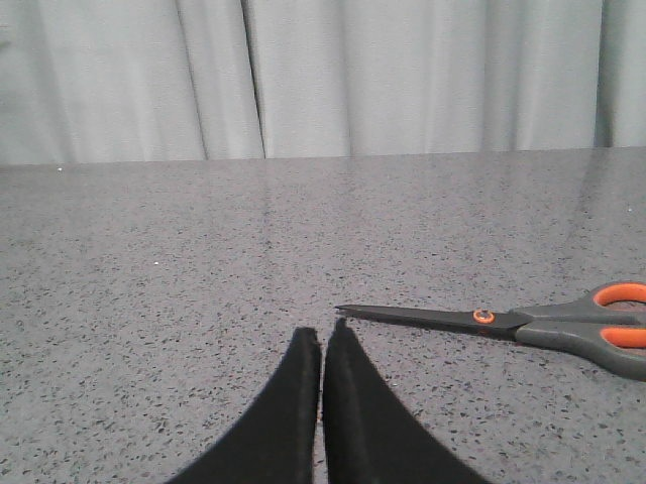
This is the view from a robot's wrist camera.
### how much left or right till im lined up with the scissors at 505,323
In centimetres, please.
Should be 9.9 cm to the right.

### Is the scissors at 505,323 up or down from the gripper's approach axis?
The gripper should go down.

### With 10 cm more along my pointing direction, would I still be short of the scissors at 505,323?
yes

